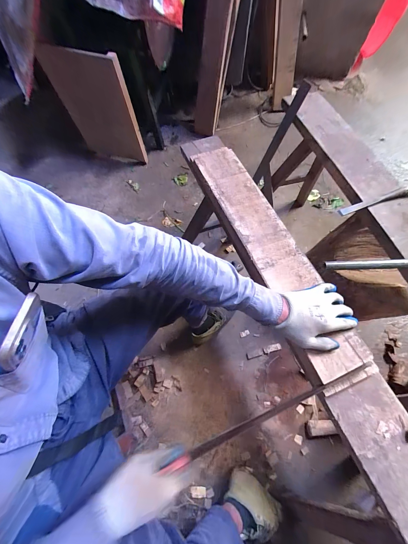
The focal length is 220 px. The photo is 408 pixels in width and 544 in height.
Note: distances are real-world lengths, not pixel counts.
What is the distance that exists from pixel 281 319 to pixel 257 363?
1.814ft

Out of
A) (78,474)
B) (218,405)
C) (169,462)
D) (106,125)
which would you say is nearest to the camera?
(169,462)

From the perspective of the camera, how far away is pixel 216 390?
840 millimetres

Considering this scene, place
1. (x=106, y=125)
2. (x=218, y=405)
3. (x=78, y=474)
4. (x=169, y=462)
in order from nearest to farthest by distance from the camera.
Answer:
(x=169, y=462) → (x=78, y=474) → (x=218, y=405) → (x=106, y=125)

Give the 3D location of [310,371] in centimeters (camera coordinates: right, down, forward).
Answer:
(20.1, 18.8, 41.8)

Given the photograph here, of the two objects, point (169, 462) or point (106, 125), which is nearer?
point (169, 462)

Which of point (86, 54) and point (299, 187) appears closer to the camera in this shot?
point (86, 54)

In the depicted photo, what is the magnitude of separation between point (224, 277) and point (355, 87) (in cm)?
197.1

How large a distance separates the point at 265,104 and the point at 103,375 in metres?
1.73

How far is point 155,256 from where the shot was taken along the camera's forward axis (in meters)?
0.33

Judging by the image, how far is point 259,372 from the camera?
0.87 metres

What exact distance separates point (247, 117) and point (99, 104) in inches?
35.98

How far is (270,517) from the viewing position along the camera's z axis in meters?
0.63

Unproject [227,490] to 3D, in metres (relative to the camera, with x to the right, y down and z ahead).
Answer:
(0.069, 0.643, 0.653)

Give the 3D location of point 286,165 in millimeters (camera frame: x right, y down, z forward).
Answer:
(321, -414, 861)

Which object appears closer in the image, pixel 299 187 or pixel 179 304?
pixel 179 304

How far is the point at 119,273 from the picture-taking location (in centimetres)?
30.2

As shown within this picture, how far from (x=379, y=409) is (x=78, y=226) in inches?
23.45

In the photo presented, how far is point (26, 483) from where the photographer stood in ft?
1.15

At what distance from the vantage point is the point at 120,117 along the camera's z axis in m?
1.08

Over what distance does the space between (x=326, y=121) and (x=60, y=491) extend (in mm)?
1162

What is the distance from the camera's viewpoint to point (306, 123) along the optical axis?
78.8cm

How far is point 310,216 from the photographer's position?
1195mm
